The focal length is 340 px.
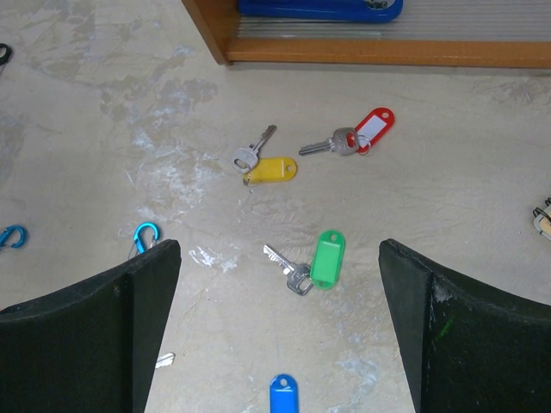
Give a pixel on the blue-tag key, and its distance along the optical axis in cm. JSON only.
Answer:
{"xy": [284, 395], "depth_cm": 26.4}

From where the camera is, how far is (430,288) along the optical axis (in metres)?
0.099

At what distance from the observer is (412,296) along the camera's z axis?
11.2cm

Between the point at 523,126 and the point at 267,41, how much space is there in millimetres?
230

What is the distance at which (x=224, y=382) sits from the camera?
276 millimetres

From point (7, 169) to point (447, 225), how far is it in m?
0.432

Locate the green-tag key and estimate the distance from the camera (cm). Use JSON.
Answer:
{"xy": [326, 259], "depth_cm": 27.8}

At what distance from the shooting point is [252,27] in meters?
0.330

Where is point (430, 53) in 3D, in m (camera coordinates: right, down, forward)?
(0.124, -0.131, 0.279)

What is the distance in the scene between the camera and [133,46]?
1.164 feet

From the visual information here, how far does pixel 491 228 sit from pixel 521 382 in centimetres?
23.7

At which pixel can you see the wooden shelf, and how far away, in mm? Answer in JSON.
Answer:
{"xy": [362, 51], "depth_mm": 287}

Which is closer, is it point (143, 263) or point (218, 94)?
point (143, 263)

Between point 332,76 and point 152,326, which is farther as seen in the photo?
point 332,76

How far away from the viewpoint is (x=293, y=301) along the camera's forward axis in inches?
11.00

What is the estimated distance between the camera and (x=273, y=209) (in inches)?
11.69

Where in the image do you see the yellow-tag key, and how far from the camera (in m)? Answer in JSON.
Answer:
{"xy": [271, 168], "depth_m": 0.301}

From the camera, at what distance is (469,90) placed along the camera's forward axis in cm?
29.0

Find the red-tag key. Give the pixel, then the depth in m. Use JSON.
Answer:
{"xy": [372, 129], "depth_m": 0.295}

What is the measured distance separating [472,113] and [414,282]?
0.777ft

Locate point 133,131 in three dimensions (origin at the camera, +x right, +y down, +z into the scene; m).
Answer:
(-0.147, -0.079, 0.334)
